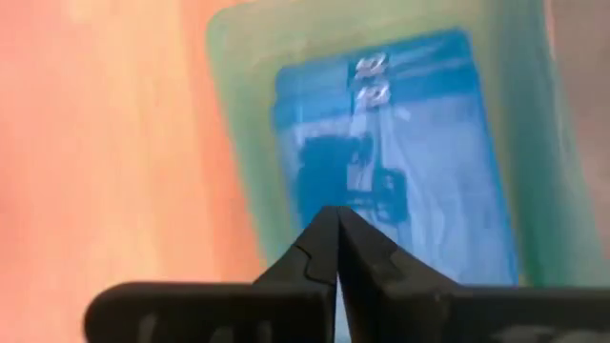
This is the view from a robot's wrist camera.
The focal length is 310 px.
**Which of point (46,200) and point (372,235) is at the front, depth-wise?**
Point (372,235).

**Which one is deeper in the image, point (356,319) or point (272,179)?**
Point (272,179).

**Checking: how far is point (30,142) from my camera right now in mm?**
253 millimeters.

